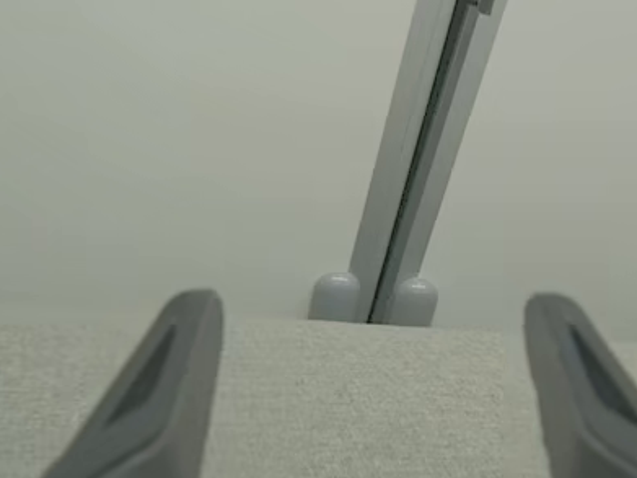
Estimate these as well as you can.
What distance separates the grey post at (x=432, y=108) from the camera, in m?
0.637

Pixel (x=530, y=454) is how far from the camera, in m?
0.288

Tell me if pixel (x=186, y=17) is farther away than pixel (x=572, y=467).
Yes.

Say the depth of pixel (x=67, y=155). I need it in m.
0.592

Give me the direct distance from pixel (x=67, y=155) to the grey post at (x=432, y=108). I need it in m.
0.277

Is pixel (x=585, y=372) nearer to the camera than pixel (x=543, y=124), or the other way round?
pixel (x=585, y=372)

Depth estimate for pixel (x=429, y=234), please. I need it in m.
0.669

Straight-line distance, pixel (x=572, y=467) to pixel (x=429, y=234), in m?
0.593

